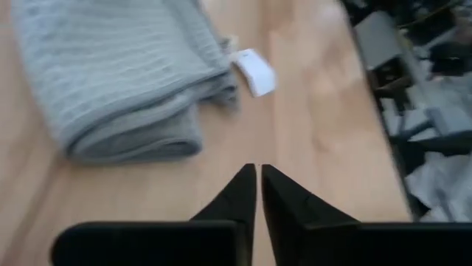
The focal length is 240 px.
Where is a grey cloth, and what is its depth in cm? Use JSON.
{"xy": [125, 58], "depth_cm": 12.9}
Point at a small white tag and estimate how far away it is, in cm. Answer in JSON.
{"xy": [258, 71], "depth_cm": 22.3}
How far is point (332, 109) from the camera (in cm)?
27.7
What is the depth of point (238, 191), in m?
0.077
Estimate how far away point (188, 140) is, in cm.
13.6
